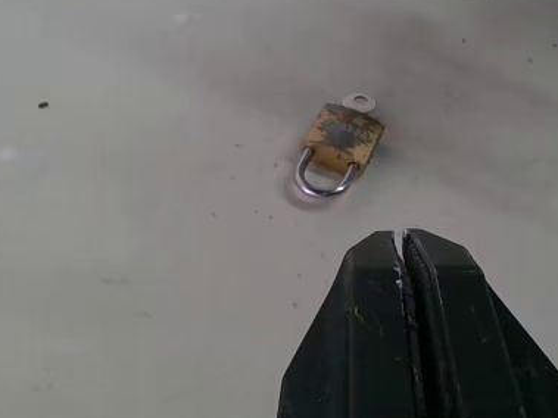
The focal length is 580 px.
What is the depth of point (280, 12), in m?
0.249
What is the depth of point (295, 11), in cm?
25.1
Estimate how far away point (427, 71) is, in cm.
24.0
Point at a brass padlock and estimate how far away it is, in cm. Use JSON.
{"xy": [342, 137], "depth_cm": 19.6}
